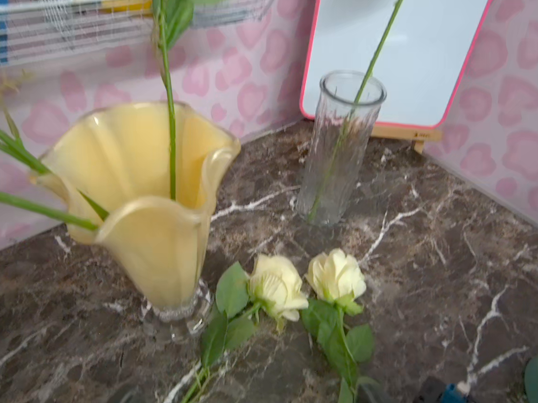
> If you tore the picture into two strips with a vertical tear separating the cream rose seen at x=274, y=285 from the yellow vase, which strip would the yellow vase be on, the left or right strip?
left
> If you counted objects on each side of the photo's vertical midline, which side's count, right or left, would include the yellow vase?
left
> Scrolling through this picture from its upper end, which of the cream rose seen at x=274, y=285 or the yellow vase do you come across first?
the yellow vase
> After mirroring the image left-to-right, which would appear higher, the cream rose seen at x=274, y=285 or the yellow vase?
the yellow vase
